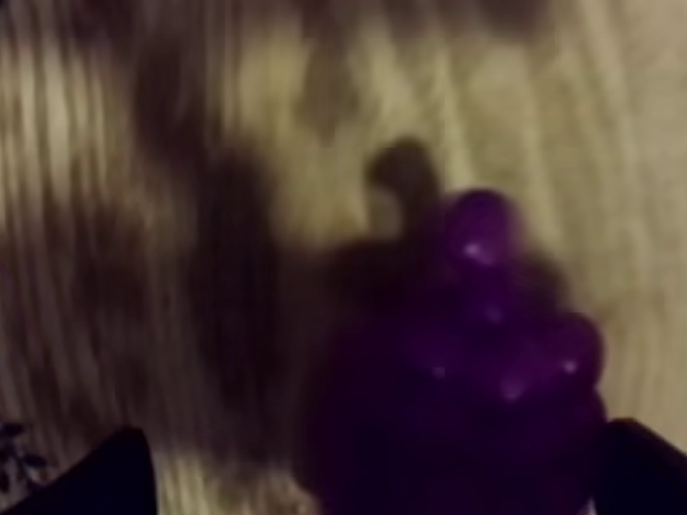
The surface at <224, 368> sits 0.201 m from the camera.
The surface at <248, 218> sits 0.189 m from the camera.
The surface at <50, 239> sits 0.192 m from the camera.
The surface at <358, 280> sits 0.192 m from the camera.
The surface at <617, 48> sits 0.171 m from the camera.
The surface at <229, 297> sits 0.195 m from the camera.
